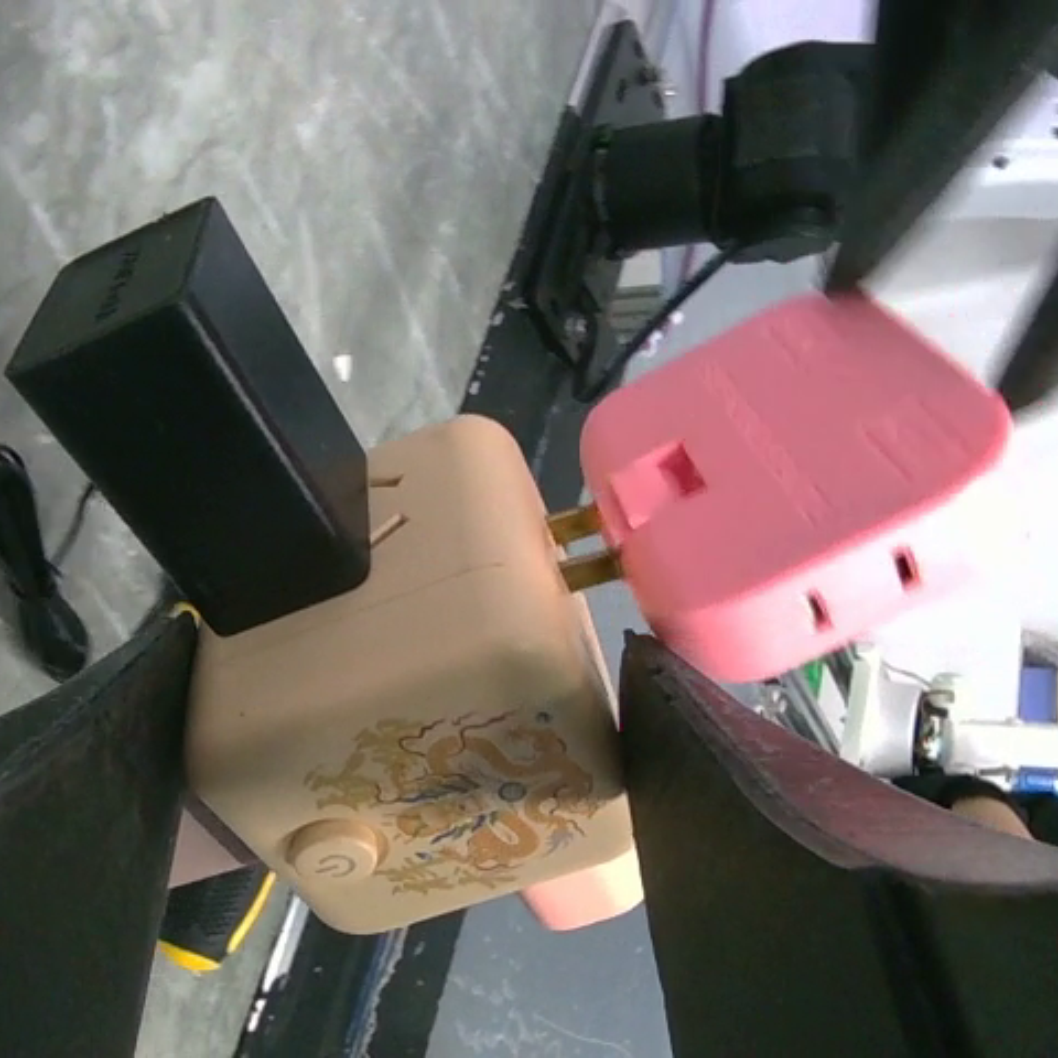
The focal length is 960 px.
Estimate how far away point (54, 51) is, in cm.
25.0
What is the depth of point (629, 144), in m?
0.47
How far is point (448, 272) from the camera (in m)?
0.41
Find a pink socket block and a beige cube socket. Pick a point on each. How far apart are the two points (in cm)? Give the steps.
Pink socket block: pixel (783, 457), depth ≈ 15.1 cm
Beige cube socket: pixel (400, 748), depth ≈ 12.8 cm
Offset across the image ≈ 7.2 cm
Depth offset = 15.1 − 12.8 = 2.3 cm
Distance = √(offset across the image² + depth offset²) = √(7.2² + 2.3²) = 7.6 cm
